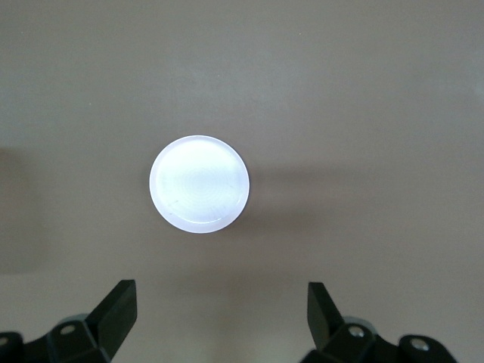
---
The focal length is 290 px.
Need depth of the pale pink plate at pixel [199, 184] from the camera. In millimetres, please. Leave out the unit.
551
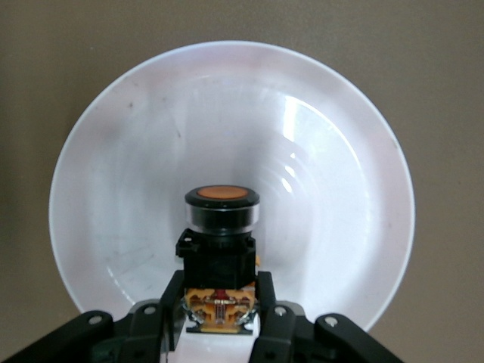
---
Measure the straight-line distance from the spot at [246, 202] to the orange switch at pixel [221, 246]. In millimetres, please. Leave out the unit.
21
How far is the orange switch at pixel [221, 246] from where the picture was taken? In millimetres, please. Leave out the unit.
124
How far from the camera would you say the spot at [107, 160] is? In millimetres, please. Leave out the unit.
150
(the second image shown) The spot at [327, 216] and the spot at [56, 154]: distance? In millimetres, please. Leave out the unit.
149
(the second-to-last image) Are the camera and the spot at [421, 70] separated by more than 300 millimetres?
Yes.
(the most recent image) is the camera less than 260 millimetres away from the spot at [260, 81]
Yes.
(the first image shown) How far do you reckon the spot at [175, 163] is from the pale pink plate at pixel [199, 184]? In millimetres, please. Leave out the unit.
58
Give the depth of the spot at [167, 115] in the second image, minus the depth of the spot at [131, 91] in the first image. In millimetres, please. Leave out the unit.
-376
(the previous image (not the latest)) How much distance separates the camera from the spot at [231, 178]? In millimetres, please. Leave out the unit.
544
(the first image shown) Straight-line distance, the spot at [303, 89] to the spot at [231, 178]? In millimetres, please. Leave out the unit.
206
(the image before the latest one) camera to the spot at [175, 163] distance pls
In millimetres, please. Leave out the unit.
542
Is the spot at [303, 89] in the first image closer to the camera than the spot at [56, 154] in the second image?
No.
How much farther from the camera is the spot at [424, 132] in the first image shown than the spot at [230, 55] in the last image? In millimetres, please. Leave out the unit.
398
